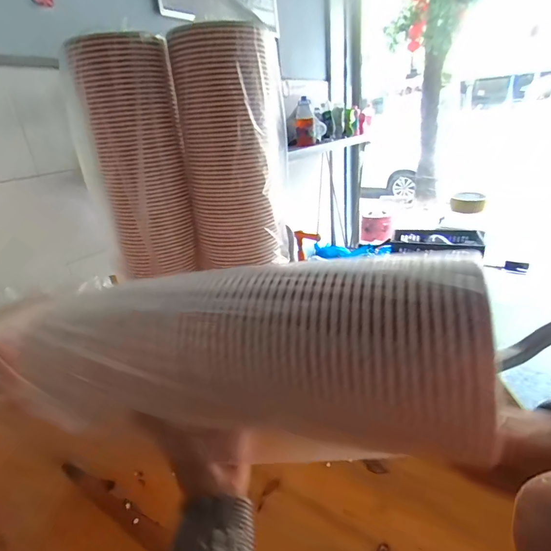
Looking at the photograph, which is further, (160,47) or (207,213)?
(207,213)

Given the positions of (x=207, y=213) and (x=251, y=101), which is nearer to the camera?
(x=251, y=101)

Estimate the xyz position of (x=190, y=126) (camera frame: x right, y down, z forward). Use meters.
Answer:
(-0.144, -0.254, 0.627)

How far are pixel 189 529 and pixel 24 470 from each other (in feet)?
1.268

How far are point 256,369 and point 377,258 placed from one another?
15.1cm

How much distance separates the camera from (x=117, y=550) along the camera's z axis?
16.86 inches

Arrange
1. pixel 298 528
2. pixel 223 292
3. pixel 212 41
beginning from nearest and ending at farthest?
pixel 223 292, pixel 298 528, pixel 212 41

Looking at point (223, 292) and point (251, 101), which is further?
point (251, 101)

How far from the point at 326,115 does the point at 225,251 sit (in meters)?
1.842

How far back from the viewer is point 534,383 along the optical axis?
1.769m

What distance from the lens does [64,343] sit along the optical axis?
0.376 meters

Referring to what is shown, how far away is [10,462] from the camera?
21.81 inches

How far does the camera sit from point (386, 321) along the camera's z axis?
26.9 cm

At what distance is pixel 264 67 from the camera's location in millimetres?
613

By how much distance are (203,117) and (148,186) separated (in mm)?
154

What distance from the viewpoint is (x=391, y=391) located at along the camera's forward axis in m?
0.261

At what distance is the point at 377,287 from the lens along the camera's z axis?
0.279m

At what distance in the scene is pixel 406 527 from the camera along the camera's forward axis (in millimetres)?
427

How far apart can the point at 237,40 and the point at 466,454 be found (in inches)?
23.48

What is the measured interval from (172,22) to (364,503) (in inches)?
69.72

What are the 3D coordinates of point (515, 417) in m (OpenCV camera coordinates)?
(0.193, 0.114, 0.298)

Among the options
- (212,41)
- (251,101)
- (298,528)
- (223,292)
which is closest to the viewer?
(223,292)

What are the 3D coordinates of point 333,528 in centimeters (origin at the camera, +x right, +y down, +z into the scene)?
(6.9, 29.8, 43.1)
